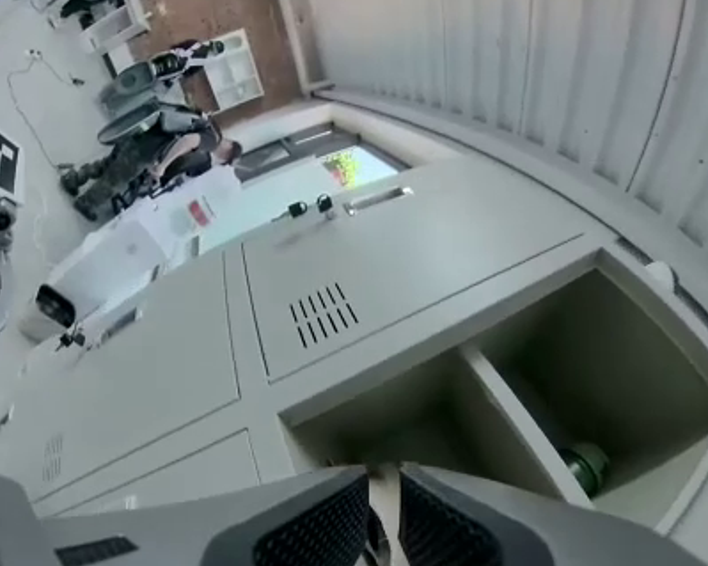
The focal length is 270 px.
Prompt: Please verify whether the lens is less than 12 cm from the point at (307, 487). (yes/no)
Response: yes

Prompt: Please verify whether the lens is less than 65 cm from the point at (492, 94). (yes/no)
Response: no

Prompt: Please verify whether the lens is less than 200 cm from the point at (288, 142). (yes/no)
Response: no

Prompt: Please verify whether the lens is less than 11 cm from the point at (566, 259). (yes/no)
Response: no

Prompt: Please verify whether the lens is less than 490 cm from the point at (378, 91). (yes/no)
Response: yes

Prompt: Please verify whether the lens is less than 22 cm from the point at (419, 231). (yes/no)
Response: no

